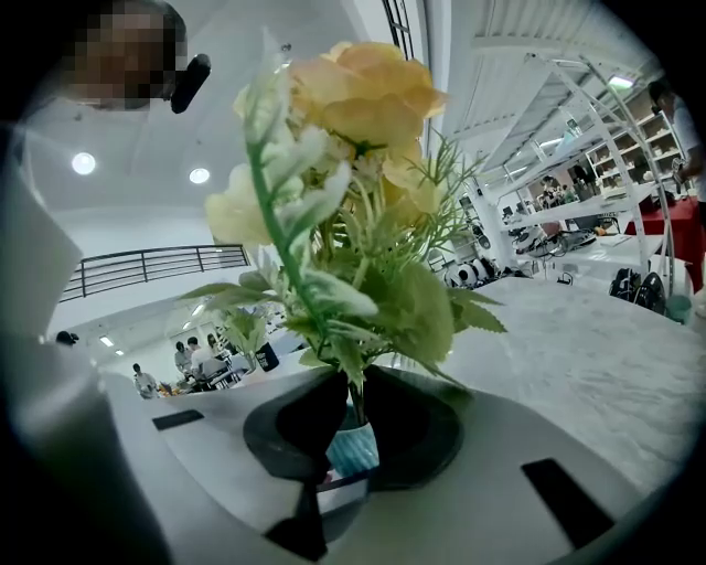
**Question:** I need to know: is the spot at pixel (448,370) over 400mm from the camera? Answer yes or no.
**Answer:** no

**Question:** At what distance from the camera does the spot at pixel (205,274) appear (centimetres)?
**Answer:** 347.9cm

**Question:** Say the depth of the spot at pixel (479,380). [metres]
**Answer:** 0.189m

